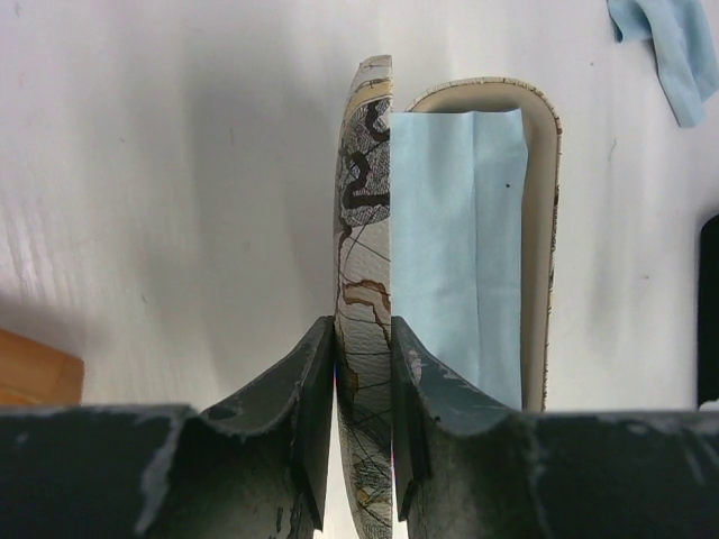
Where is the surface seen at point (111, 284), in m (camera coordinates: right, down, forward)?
(-0.092, 0.006, 0.156)

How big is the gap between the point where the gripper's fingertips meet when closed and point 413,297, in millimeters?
30

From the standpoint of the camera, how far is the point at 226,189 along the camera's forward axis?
17.2 cm

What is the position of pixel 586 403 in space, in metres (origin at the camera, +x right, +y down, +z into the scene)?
(0.164, 0.101, 0.324)

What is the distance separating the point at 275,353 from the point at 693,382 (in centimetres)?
42.0

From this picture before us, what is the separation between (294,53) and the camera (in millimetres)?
179

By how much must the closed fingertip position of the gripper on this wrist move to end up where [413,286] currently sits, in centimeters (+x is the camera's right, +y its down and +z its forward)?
(2.1, -1.2, 2.0)

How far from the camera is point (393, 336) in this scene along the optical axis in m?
0.118

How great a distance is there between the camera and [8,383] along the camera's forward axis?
11.7 cm

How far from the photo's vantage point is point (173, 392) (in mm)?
172

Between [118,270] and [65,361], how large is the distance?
1.37 inches

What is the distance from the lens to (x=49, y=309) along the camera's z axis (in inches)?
5.82

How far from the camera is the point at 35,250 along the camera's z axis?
144 mm

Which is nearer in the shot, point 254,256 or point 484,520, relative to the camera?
point 484,520

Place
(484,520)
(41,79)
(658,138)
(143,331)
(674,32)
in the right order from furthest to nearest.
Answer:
(658,138) → (674,32) → (143,331) → (41,79) → (484,520)

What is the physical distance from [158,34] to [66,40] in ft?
0.094

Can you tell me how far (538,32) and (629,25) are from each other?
0.084 m

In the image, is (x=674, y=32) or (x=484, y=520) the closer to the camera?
(x=484, y=520)

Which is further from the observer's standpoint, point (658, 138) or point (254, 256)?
point (658, 138)

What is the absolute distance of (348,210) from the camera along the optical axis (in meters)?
0.110

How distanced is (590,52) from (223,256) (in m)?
0.258

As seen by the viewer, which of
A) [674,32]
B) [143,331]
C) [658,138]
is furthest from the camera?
[658,138]

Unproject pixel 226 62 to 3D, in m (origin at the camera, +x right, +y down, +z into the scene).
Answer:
(-0.054, -0.079, 0.167)

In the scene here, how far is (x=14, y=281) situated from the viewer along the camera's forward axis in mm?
142

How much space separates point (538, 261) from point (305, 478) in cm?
12.0

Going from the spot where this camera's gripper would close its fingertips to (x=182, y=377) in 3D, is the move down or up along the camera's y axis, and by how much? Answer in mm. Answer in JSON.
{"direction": "down", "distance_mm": 24}

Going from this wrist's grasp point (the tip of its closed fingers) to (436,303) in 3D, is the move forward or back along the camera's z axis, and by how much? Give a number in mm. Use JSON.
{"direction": "forward", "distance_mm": 21}
